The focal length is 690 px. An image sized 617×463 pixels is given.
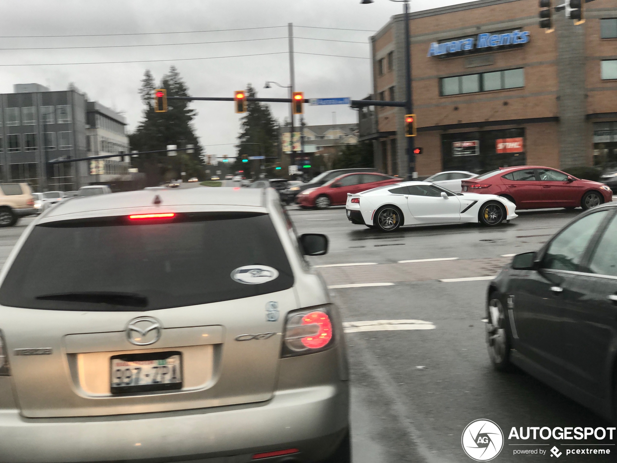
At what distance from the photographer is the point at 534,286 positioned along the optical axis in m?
4.61

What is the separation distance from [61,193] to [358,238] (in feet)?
121

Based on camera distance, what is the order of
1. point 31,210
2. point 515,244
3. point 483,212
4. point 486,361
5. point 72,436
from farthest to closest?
point 31,210 → point 483,212 → point 515,244 → point 486,361 → point 72,436

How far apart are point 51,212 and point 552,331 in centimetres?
300

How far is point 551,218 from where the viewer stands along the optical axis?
1983 centimetres

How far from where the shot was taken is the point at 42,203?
132 feet

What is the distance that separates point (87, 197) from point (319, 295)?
4.97 feet

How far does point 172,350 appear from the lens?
2.88m

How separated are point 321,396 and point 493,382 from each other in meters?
2.64

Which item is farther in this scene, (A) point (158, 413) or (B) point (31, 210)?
(B) point (31, 210)

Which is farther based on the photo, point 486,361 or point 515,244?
point 515,244

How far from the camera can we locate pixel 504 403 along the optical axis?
15.7 feet

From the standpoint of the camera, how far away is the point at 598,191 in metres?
20.9

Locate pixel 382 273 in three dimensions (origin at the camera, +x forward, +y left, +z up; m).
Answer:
(11.12, -1.19, -0.68)

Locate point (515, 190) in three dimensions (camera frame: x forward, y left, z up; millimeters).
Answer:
(20719, -6186, 1219)

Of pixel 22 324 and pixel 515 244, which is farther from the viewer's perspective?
pixel 515 244

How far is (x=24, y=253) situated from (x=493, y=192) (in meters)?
18.7

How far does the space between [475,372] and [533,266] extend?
1.26 metres

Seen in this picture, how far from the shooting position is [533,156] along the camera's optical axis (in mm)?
42656

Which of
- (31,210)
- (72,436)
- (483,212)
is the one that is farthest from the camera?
(31,210)

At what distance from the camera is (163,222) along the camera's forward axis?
3.23m

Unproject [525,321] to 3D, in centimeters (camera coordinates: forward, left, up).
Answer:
(478, -149, -62)

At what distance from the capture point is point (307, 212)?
90.5 ft
